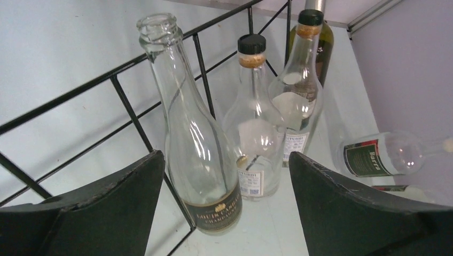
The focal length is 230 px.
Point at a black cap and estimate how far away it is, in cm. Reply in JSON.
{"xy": [250, 42], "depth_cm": 22.1}
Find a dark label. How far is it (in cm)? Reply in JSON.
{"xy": [360, 153], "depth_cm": 48.4}
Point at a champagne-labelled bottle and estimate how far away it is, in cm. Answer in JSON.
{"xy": [202, 168], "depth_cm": 23.8}
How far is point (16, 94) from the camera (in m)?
0.308
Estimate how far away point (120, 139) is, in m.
0.352
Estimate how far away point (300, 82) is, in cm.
31.7
